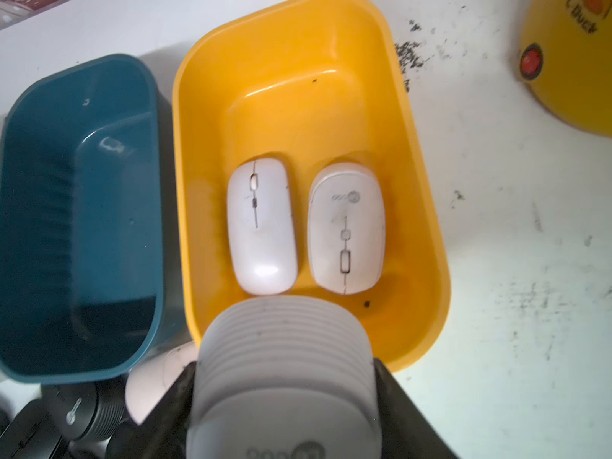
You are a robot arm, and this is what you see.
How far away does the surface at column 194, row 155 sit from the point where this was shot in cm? The depth is 19.8cm.
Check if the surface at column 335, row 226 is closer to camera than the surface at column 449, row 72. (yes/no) yes
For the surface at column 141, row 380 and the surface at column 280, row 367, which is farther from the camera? The more distant is the surface at column 141, row 380.
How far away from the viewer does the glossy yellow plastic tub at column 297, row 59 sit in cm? It's about 22.9cm away.
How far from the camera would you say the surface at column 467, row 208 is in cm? The depth is 21.7cm.
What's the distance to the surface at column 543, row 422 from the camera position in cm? The camera is 19.2cm from the surface at column 543, row 422.
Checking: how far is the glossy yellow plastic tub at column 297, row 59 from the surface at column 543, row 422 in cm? It's about 31.7cm.
